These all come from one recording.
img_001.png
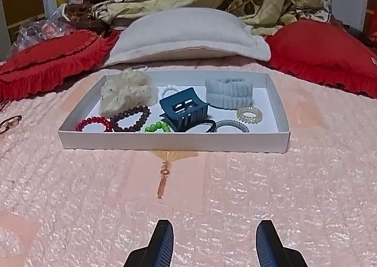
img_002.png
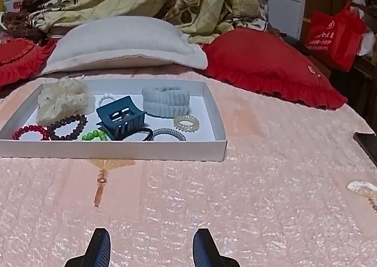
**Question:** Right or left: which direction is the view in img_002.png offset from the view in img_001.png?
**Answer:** Right

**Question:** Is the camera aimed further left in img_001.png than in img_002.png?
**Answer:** Yes

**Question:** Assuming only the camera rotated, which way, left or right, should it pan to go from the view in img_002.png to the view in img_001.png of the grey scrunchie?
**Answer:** Left

